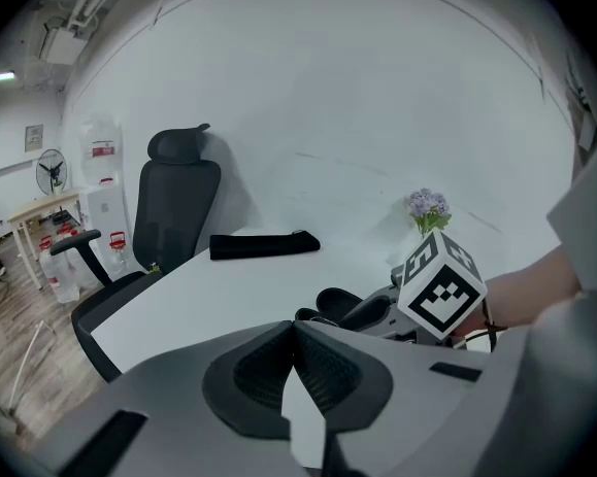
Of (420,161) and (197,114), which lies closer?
(420,161)

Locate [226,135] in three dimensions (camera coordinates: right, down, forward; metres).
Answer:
(-0.281, -0.410, 0.518)

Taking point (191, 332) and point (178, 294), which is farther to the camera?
point (178, 294)

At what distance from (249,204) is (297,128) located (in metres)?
0.341

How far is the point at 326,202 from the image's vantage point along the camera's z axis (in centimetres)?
55.3

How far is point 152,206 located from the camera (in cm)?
52.4

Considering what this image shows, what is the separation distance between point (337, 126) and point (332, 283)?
49.9cm

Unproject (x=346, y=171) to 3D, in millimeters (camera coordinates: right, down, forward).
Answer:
(166, -230, 500)

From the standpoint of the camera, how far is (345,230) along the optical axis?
1.886 feet

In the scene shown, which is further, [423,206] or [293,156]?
[293,156]

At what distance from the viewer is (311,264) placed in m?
0.461

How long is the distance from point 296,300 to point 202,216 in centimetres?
42.0

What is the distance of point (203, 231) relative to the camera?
70.1 cm

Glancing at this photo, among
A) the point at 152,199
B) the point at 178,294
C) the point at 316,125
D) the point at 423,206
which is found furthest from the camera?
the point at 152,199

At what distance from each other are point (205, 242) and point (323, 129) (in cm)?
72.6

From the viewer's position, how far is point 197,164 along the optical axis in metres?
0.474

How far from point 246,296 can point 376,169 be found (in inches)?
21.46

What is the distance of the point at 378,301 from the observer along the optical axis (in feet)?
0.696

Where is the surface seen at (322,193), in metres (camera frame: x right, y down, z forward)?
(0.085, -0.163, 0.543)

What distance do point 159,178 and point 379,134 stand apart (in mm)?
871

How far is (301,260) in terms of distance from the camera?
0.469 metres

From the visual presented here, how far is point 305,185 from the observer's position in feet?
1.786

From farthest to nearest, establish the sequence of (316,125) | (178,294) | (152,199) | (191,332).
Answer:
(152,199) → (316,125) → (178,294) → (191,332)
